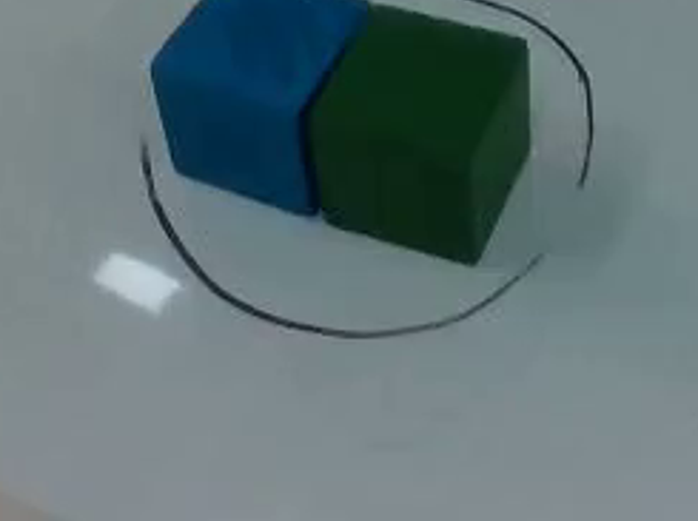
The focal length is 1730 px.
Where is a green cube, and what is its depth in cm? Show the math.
Position in the image: (420, 118)
Edge pixels: (387, 241), (450, 22)
Apparent size = sqrt((450 - 387)**2 + (241 - 22)**2) = 228 px
Real size ~ 6.6 cm
Depth = focal length * real size / apparent size = 1730 * 6.6 / 228 = 50.1 cm
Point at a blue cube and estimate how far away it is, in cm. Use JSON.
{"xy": [237, 75], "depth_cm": 48.9}
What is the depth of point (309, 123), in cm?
48.4
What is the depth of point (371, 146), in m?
0.477
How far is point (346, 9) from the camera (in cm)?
50.1
